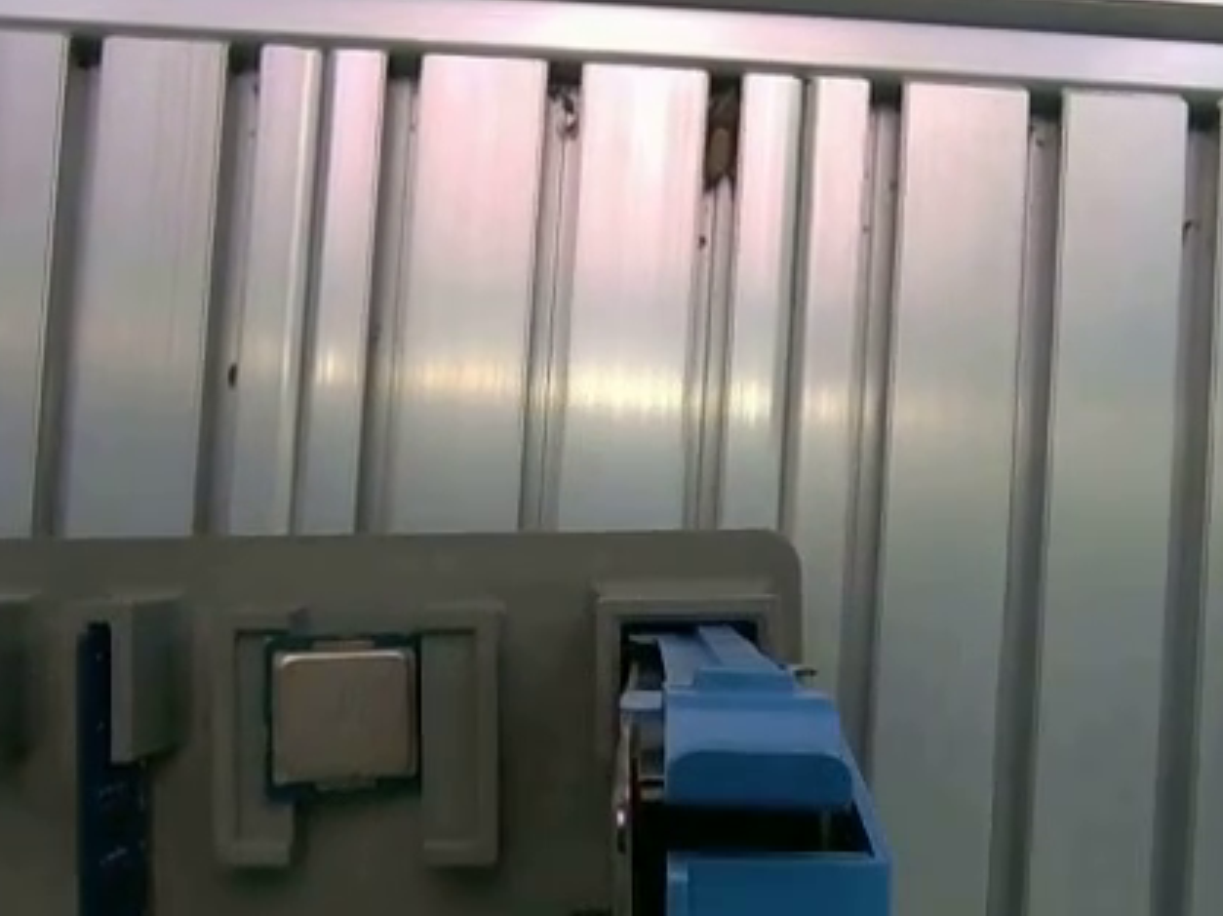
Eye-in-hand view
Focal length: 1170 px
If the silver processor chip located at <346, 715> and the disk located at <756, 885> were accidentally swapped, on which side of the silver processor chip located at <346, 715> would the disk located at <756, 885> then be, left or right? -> left
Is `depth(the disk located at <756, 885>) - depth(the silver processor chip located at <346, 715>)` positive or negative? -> negative
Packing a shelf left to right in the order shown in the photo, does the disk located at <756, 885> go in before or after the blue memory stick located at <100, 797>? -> after
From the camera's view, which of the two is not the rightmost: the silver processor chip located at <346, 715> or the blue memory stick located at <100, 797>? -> the blue memory stick
